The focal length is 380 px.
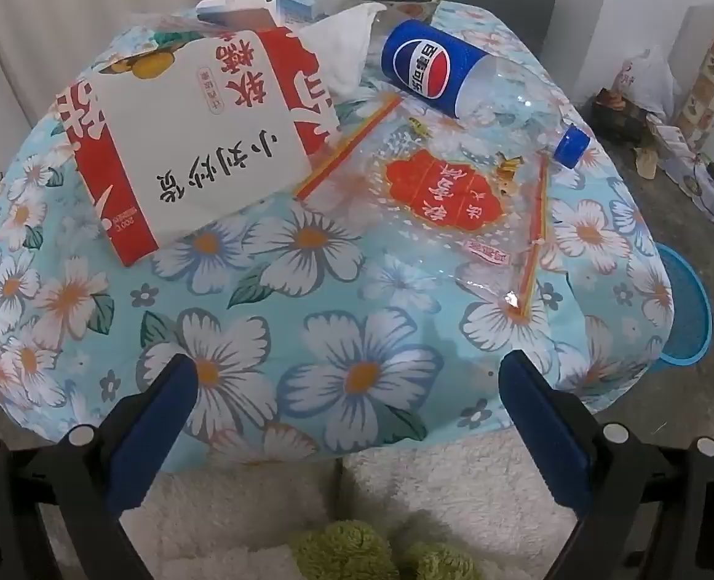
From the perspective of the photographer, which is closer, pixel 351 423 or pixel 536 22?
pixel 351 423

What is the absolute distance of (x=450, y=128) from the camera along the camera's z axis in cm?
26.6

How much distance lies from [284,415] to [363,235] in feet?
0.360

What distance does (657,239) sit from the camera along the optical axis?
83.8cm

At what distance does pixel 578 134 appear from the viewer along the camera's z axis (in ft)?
0.728

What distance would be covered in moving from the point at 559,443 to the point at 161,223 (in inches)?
8.90

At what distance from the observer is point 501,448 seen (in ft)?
0.681

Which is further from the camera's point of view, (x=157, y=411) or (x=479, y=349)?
(x=479, y=349)

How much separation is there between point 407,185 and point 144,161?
166mm

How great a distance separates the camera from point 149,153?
0.194 m

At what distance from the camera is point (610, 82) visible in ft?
3.517

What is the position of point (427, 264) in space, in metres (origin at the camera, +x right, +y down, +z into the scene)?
(0.039, -0.014, 0.208)

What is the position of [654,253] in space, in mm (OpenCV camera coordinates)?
(234, -22, 228)

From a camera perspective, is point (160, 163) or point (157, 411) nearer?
point (157, 411)

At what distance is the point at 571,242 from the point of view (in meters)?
0.226

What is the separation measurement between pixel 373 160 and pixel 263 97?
0.084 meters

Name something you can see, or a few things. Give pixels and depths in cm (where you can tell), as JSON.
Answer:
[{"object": "clear glossy plastic bottle", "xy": [477, 87]}, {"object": "shiny transparent wrapper", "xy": [446, 207]}, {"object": "matt floral cloth", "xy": [299, 330], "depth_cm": 18.4}, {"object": "red-and-white carton", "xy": [188, 139], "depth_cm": 20.2}, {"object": "blue floral cloth", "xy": [323, 293], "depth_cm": 19.7}]

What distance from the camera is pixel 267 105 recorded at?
212 millimetres
